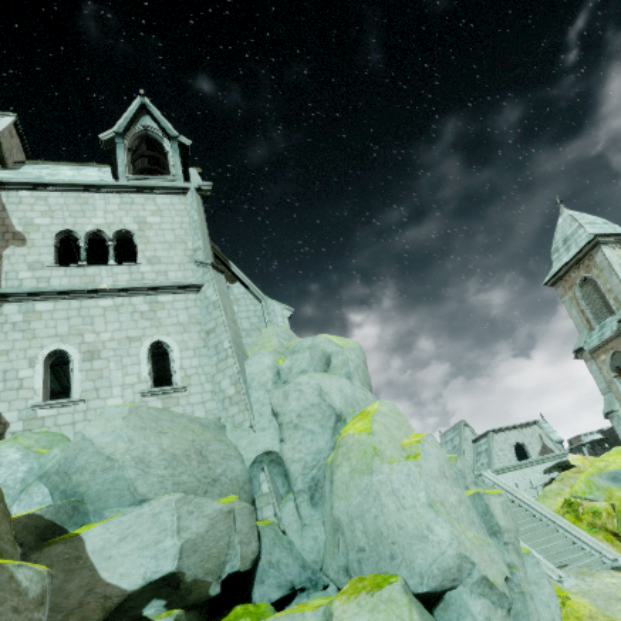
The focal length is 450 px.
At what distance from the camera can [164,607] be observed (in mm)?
9245

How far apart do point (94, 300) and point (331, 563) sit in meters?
12.4

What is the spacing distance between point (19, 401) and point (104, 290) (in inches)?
183

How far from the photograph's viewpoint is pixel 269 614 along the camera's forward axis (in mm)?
10351

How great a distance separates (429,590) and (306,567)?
4.78 meters

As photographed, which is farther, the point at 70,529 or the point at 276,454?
the point at 276,454

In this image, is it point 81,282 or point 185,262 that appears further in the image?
point 185,262

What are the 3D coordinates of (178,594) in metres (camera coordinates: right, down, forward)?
(-2.77, 6.03, 9.31)

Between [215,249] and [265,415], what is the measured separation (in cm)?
1108

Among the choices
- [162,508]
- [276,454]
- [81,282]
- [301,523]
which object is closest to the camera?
[162,508]

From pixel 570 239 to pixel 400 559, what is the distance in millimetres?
32121

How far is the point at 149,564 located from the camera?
359 inches

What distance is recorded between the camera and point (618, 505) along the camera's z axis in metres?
17.3

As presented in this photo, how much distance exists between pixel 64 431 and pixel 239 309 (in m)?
9.43

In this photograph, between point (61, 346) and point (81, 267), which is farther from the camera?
point (81, 267)

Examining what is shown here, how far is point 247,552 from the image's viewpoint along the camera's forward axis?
11.0 m

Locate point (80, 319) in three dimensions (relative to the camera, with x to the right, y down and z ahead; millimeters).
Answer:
(-7936, 418, 16678)

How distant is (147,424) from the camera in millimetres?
12066

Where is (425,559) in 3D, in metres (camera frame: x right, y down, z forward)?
(2.38, 5.14, 8.72)

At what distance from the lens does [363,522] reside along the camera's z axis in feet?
31.8

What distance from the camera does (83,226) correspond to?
18.9 m

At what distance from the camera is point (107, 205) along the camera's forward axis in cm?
1975

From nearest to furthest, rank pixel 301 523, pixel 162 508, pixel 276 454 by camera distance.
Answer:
pixel 162 508, pixel 301 523, pixel 276 454
